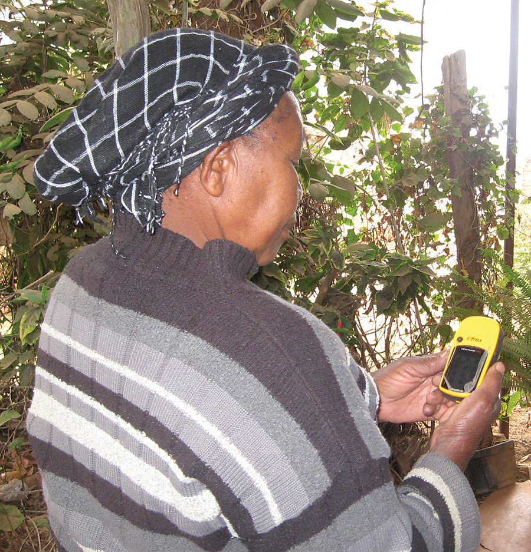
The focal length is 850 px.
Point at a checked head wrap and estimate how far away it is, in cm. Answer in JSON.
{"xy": [160, 119], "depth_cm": 90.2}
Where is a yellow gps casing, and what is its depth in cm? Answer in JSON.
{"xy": [471, 356], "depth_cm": 115.7}
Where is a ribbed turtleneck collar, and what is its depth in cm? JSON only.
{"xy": [176, 251], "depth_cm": 91.1}
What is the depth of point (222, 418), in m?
0.84
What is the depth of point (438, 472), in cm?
97.5
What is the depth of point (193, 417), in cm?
85.1
